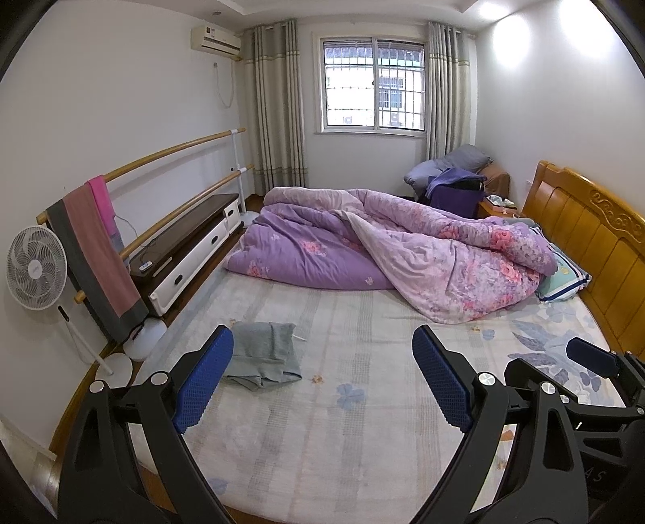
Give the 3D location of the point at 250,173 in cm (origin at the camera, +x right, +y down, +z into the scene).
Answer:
(-95.7, -113.5, 302.4)

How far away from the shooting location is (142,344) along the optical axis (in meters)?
1.13

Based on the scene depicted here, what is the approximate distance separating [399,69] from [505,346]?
10.514 feet

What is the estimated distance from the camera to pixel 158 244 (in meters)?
1.53

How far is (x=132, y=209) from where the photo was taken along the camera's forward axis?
137.0 centimetres

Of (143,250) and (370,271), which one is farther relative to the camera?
(143,250)

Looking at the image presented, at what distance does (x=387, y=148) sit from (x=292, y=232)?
6.992 ft

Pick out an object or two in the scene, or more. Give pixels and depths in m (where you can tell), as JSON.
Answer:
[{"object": "folded grey garment", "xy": [264, 355], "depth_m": 0.645}, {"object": "wooden headboard", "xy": [597, 242]}, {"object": "fan", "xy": [36, 268]}, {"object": "rumpled purple floral quilt", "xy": [403, 254], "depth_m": 0.956}, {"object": "bed", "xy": [363, 403], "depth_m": 0.578}, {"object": "pillow", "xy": [564, 278]}]

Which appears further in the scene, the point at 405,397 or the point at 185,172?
the point at 185,172

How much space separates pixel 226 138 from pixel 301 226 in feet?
6.57

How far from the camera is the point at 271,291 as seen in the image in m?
0.98

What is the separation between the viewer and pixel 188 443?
0.45 meters

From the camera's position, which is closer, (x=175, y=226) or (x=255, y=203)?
(x=175, y=226)

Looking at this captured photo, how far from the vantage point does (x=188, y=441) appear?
450 millimetres

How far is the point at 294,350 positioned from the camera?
0.74 meters

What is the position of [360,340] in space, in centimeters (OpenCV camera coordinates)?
(12.3, 26.6, 77.2)

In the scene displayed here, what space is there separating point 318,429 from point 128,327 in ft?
4.12

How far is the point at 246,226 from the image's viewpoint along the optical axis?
2431mm
